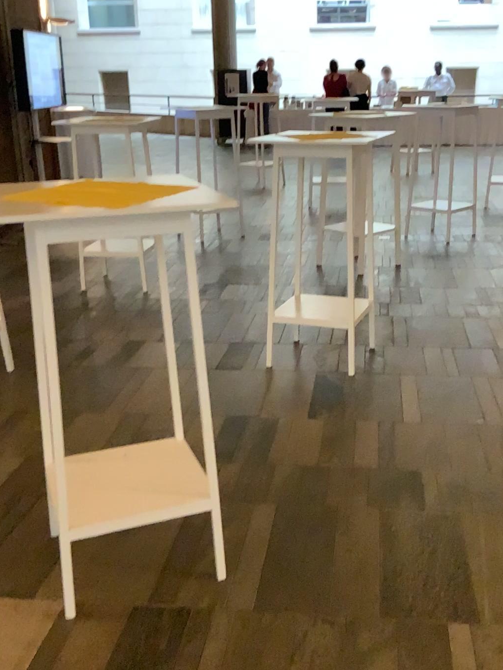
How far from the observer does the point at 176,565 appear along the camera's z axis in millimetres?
2539

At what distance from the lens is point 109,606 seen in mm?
2377

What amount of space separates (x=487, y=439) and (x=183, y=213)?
5.92 ft

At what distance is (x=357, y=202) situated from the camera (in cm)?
386

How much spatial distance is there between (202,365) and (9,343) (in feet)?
8.59

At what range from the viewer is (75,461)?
261cm

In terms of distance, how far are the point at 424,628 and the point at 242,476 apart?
42.5 inches

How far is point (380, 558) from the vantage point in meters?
2.54

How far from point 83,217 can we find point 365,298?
2.22 meters

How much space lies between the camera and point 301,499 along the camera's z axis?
9.62ft

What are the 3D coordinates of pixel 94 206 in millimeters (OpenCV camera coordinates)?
(-421, -346, 2159)

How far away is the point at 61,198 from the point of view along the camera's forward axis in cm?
221

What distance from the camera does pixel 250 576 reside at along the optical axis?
2.48 metres

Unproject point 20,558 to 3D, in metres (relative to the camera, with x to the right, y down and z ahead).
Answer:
(-0.76, 0.73, 2.61)

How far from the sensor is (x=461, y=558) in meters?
2.52

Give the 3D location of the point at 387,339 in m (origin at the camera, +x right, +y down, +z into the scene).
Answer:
(0.80, 0.03, 4.60)

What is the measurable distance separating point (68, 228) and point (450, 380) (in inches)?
99.0
